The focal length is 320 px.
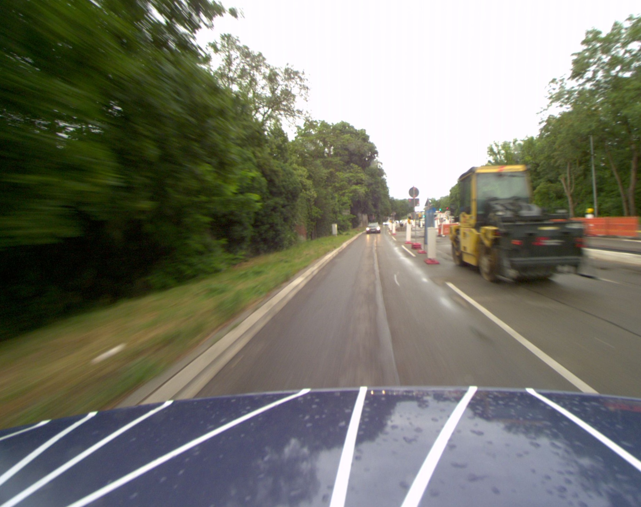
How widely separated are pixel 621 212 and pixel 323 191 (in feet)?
101

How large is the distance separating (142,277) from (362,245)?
13.7 meters

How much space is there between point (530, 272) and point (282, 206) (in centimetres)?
1343

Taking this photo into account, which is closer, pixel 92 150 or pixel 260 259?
pixel 92 150

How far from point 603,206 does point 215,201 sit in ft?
134

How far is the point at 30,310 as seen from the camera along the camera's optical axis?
7834 mm

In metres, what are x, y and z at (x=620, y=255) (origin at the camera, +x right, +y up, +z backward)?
(10.85, -0.12, -10.41)

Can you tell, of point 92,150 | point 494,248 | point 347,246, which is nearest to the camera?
point 92,150

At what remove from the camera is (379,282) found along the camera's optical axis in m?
8.87

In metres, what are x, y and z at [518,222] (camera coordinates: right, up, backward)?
(4.28, 0.65, -6.46)

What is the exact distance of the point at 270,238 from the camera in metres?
17.4

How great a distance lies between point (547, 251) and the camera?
5852 millimetres

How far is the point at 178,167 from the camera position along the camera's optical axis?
6932 mm

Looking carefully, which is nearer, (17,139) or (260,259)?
(17,139)

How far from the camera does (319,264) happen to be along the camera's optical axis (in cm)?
1239

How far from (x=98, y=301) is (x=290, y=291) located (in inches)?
270

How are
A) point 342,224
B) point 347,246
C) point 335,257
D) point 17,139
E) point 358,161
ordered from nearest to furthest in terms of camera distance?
point 17,139
point 335,257
point 347,246
point 342,224
point 358,161

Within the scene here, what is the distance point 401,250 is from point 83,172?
14.7m

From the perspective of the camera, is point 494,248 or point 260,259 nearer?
point 494,248

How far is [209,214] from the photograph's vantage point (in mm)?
12247

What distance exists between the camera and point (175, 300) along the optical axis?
7.82 m

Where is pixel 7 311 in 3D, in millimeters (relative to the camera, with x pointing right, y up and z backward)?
(-6181, -1104, -7568)

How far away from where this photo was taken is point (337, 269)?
11679 mm
